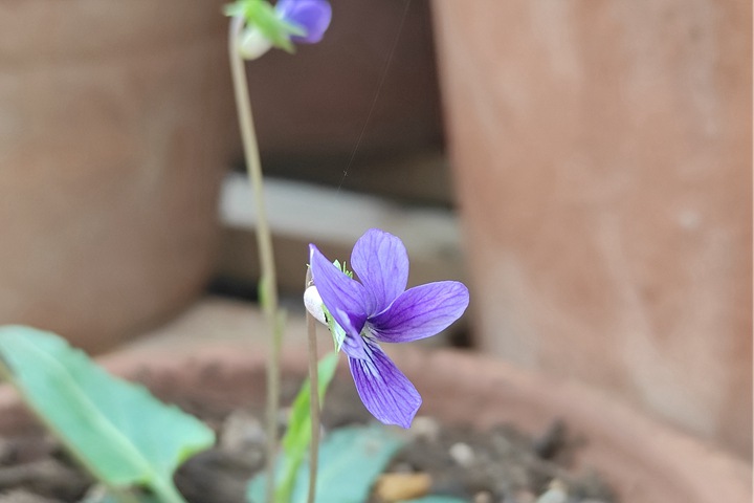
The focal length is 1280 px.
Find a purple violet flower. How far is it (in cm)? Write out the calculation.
Location: (384, 319)
Endpoints: (370, 231), (401, 425)
Size in pixels = sqrt((401 - 370)**2 + (425 - 231)**2) = 196 px
True size ~ 2.0 cm
Depth = focal length * true size / size in pixels = 1280 * 2.0 / 196 = 13.1 cm
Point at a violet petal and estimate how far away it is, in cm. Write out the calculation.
Location: (420, 312)
Endpoints: (372, 332), (467, 291)
Size in pixels = sqrt((467 - 372)**2 + (332 - 291)**2) = 103 px
True size ~ 1.1 cm
Depth = focal length * true size / size in pixels = 1280 * 1.1 / 103 = 13.7 cm
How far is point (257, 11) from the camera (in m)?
0.186
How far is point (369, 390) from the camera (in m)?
0.132
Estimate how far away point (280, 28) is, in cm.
18.7
